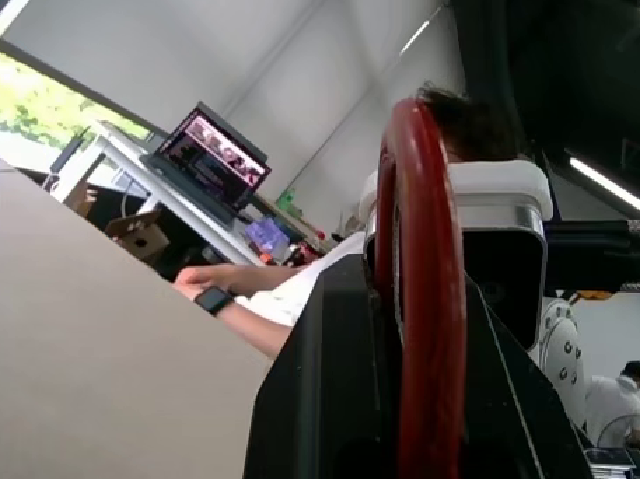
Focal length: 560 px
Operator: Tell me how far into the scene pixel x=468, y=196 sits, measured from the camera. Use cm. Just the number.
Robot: 14.2
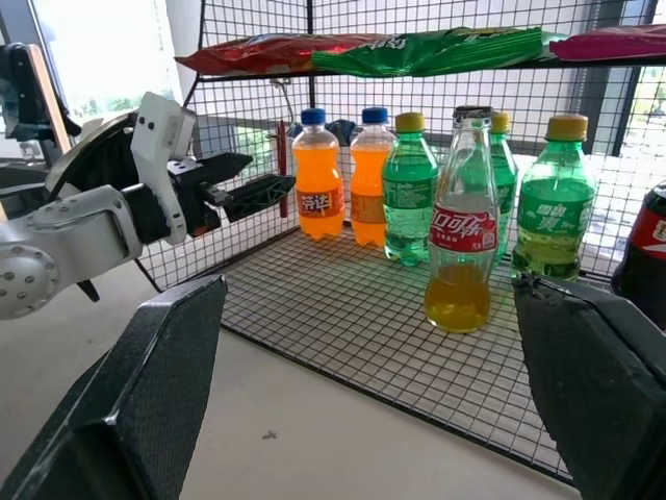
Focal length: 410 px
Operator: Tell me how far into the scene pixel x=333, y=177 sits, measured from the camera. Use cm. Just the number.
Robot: 49.4
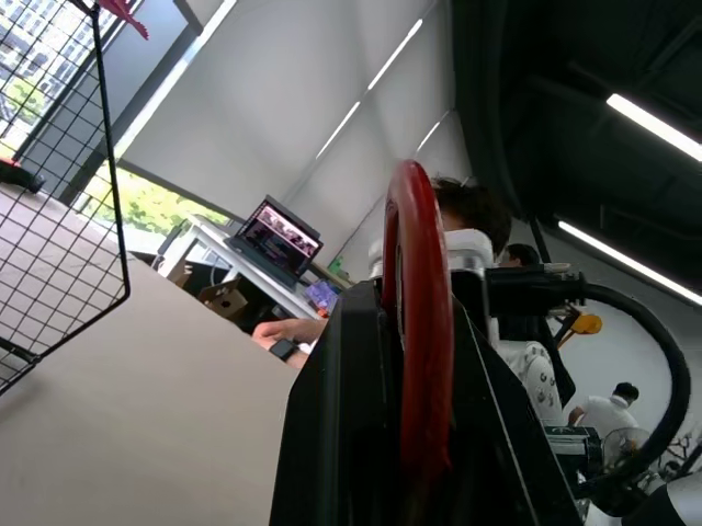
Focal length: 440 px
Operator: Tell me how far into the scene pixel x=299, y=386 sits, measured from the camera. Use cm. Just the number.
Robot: 6.8
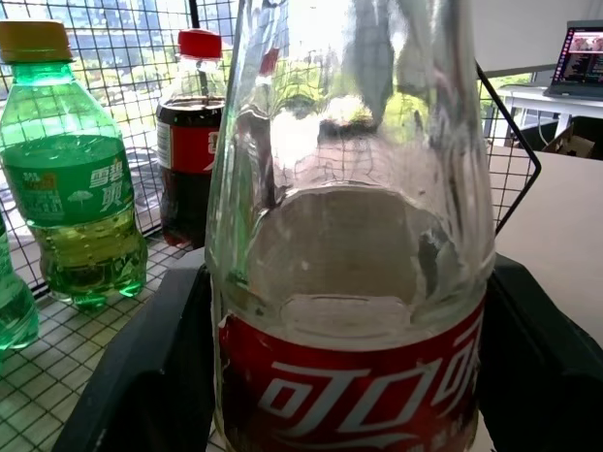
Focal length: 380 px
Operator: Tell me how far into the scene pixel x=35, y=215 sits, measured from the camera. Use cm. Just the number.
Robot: 20.6
